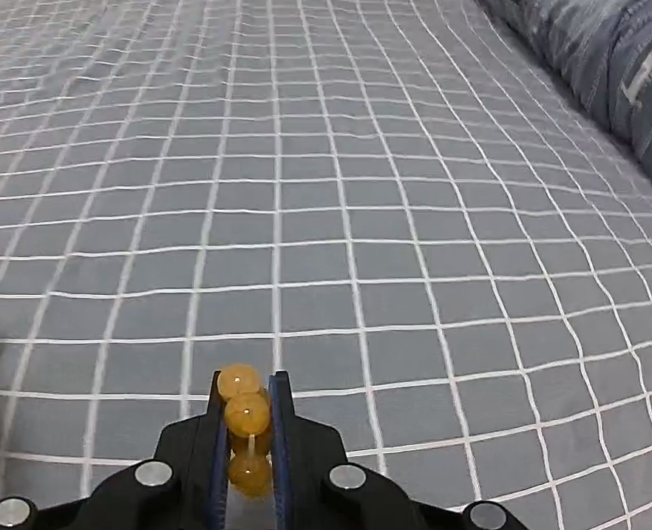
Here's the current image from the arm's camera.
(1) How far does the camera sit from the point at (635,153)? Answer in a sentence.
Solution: The point at (635,153) sits 48.2 cm from the camera.
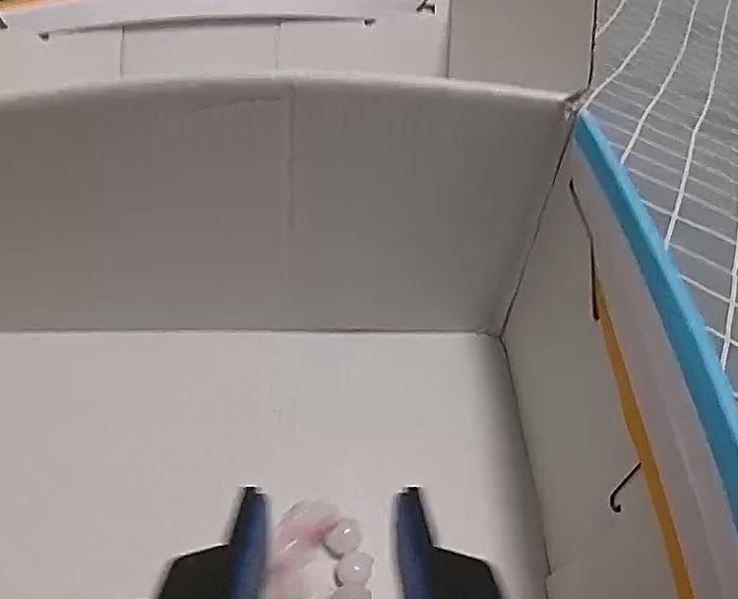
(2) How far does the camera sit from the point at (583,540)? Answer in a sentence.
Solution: The point at (583,540) sits 17.1 cm from the camera.
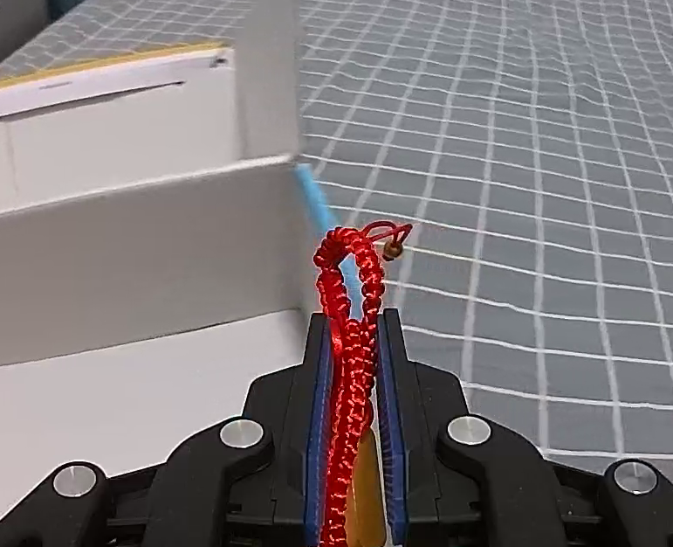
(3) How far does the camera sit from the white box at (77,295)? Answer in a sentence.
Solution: The white box at (77,295) sits 28.3 cm from the camera.
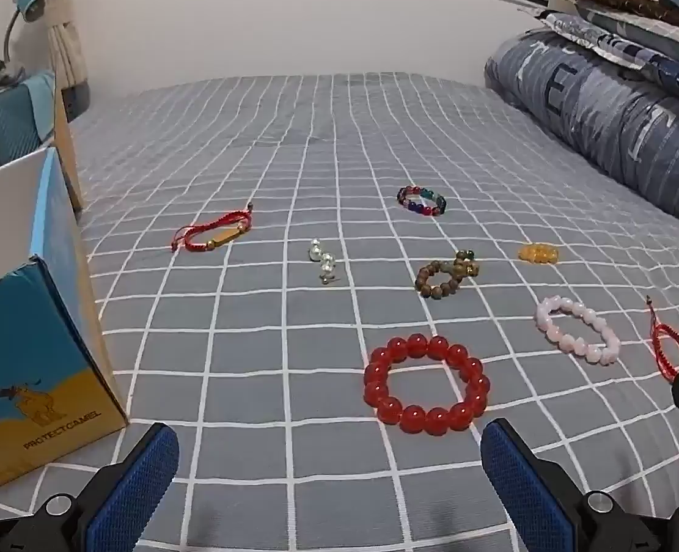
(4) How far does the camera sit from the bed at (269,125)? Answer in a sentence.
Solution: The bed at (269,125) sits 78.2 cm from the camera.
